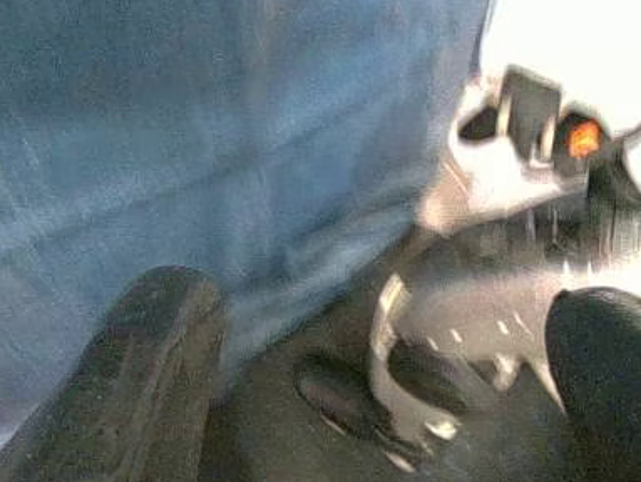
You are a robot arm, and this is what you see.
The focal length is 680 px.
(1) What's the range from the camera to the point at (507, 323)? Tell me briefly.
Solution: From the viewpoint of this photo, the point at (507, 323) is 35.8 centimeters away.
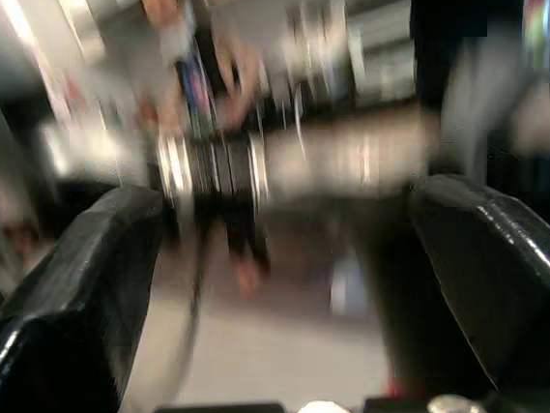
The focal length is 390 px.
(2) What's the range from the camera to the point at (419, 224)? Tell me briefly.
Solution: From the viewpoint of this photo, the point at (419, 224) is 10.0 centimeters away.
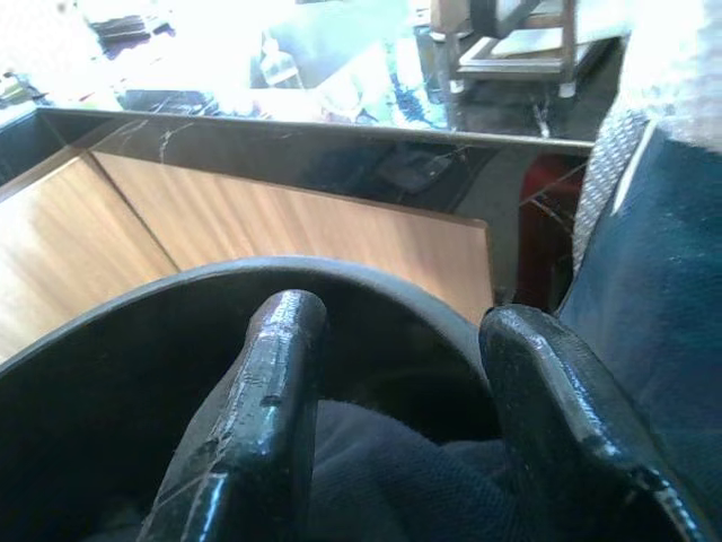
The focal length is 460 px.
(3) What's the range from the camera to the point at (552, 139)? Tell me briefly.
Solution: From the viewpoint of this photo, the point at (552, 139) is 36.7 centimeters away.
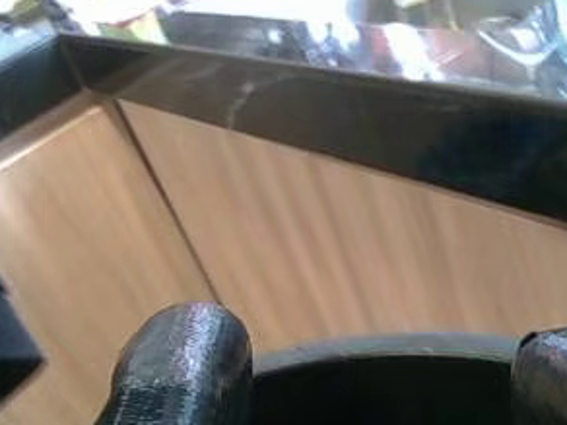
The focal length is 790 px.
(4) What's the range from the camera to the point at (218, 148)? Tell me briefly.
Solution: From the viewpoint of this photo, the point at (218, 148) is 101.5 centimeters away.
